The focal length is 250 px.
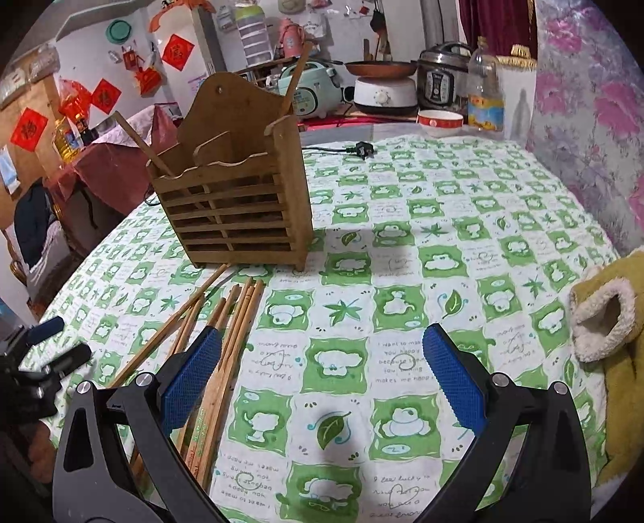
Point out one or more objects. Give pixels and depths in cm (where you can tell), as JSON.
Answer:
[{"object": "yellow fleece-lined sleeve", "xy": [604, 322]}, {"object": "slatted wooden utensil holder", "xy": [238, 209], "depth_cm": 20.4}, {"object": "red-and-white bowl", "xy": [441, 119], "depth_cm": 46.6}, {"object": "black power plug", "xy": [362, 149], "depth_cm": 43.2}, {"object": "bottle", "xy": [485, 97], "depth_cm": 42.5}]

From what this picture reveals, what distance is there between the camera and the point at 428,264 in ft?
0.70

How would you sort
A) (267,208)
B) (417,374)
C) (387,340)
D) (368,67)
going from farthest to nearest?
(368,67), (267,208), (387,340), (417,374)

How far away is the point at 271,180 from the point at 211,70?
2476 mm

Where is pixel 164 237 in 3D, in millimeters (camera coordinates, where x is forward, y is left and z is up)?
(334, 251, 31)

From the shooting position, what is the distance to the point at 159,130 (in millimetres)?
1396

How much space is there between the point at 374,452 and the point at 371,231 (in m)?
0.21

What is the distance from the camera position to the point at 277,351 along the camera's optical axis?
0.18 m

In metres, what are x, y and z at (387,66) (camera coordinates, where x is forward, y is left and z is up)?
(0.560, -0.192, 0.570)

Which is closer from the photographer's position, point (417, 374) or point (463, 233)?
point (417, 374)

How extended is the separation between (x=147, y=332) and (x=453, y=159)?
529 millimetres

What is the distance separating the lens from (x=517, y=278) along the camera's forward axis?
17.9 centimetres

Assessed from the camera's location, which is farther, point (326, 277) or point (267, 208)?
point (326, 277)

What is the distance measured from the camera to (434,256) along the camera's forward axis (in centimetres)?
21.9

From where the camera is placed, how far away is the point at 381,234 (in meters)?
0.26

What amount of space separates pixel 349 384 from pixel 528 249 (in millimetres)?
232

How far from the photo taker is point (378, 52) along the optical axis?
1.55 m

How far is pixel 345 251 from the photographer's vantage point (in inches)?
9.74
